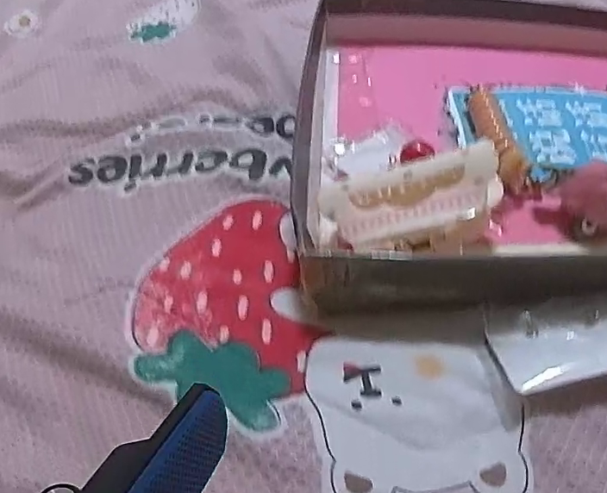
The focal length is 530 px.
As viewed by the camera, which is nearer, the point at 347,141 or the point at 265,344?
the point at 265,344

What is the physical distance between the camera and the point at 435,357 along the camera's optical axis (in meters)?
0.193

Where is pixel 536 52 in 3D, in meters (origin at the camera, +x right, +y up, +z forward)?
(0.162, 0.143, 0.339)

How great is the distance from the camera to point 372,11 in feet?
1.106

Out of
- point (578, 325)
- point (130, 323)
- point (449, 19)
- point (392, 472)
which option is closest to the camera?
point (392, 472)

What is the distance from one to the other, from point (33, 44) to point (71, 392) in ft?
1.028

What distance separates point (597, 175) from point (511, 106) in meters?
0.096

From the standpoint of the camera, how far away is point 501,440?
16.9 centimetres

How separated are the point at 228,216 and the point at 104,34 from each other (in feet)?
0.759

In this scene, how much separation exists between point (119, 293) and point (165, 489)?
0.150m

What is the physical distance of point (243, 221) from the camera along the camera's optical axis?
0.251 m

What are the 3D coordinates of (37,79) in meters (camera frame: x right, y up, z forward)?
(-0.202, 0.117, 0.342)

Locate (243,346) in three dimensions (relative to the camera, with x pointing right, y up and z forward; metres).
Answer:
(-0.024, -0.038, 0.205)

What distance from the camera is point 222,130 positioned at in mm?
285

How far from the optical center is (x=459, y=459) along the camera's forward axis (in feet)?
0.544

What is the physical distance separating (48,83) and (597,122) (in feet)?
1.209

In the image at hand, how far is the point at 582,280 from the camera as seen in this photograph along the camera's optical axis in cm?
18.7

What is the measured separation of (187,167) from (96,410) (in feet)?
0.445

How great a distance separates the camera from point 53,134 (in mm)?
301

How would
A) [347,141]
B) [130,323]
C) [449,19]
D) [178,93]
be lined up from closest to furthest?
[130,323] → [347,141] → [178,93] → [449,19]

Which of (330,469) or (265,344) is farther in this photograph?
(265,344)

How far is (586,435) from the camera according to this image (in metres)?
0.164

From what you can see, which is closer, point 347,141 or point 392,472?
point 392,472
